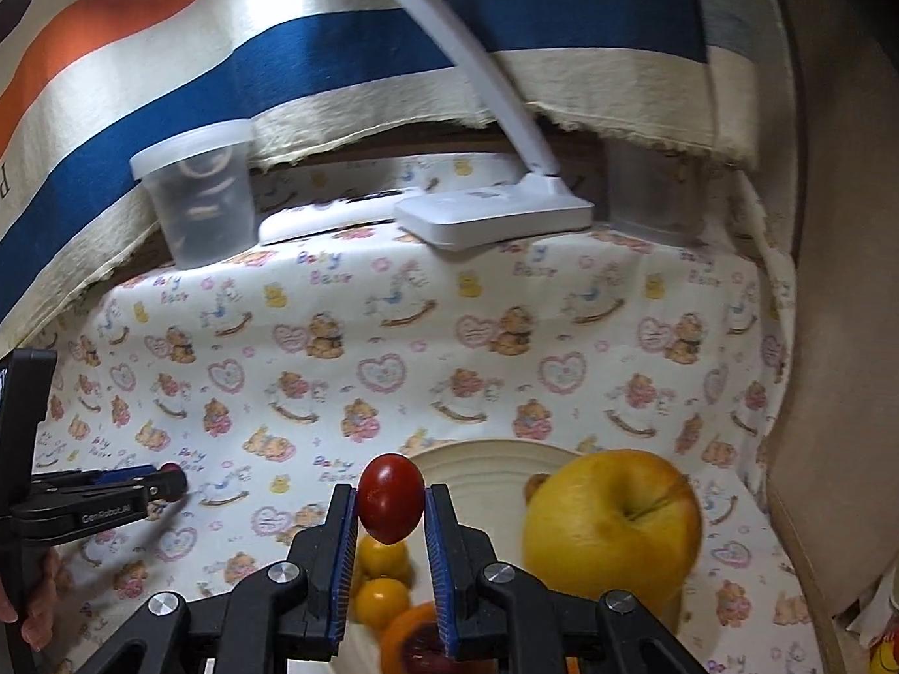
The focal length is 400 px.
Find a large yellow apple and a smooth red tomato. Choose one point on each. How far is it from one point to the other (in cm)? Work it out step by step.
Large yellow apple: pixel (613, 532), depth ≈ 13.4 cm
Smooth red tomato: pixel (390, 497), depth ≈ 11.8 cm
Difference in the image plane ≈ 9.1 cm
Depth difference = 13.4 - 11.8 = 1.6 cm
Distance = sqrt(difference in the image plane^2 + depth difference^2) = sqrt(9.1^2 + 1.6^2) = 9.2 cm
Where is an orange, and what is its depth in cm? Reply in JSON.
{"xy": [424, 663], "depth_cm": 11.4}
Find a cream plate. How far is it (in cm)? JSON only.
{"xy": [482, 467], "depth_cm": 25.7}
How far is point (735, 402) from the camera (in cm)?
23.9
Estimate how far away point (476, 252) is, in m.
0.234
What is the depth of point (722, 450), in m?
0.253
